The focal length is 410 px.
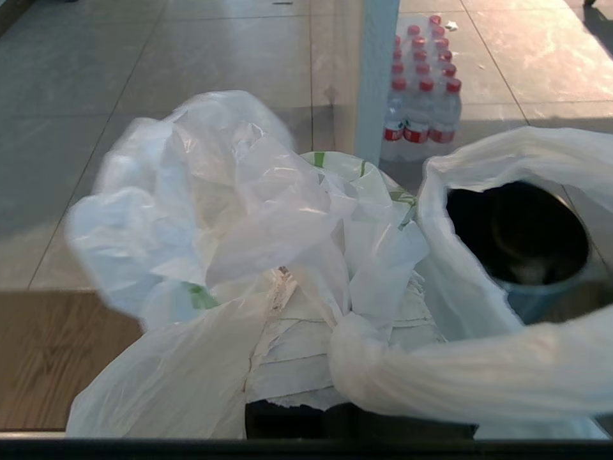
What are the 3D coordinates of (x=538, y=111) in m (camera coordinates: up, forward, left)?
(0.351, 1.225, -0.688)

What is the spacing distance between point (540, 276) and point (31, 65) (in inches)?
67.63

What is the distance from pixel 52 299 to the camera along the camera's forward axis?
854 mm

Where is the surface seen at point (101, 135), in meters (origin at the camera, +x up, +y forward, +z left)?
(0.278, 1.198, 0.602)

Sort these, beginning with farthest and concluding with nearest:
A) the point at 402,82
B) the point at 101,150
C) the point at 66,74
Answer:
1. the point at 66,74
2. the point at 101,150
3. the point at 402,82

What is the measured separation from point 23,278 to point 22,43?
117.4cm

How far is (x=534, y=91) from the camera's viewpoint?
4.237 ft

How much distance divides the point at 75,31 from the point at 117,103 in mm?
593

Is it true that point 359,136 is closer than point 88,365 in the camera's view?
Yes

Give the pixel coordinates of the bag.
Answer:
[223,205]

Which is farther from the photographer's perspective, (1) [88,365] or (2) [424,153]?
(2) [424,153]

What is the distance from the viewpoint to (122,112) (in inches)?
49.78

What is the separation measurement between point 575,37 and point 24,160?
1876 mm

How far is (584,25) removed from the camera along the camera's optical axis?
1554mm

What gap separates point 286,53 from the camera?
1464 millimetres

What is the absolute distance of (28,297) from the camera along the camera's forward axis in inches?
33.74

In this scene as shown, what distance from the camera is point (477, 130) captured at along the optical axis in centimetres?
117.6

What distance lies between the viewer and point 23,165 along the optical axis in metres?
1.122

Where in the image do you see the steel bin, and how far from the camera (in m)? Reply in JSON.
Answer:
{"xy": [529, 256], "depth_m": 0.667}
